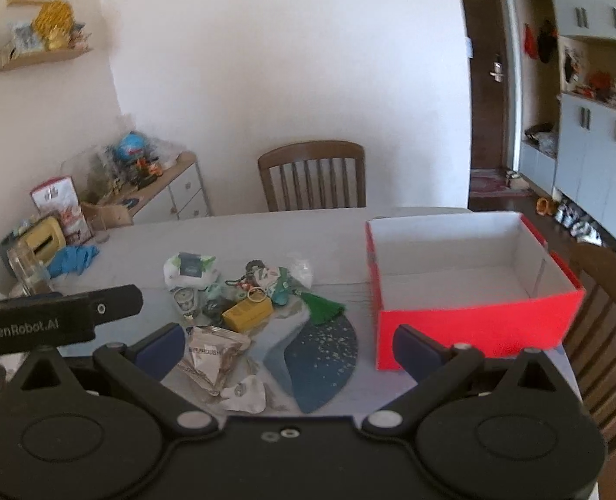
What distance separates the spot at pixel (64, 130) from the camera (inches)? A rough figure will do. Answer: ~38in.
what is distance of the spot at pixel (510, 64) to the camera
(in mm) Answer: ~2227mm.
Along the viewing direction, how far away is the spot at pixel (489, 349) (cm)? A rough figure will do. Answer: ~36cm.
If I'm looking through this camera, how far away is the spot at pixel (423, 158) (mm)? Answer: ~1393mm.
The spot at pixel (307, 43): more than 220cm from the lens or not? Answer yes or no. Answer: No.
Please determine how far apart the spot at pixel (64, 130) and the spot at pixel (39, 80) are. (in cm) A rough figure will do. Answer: ~25cm.
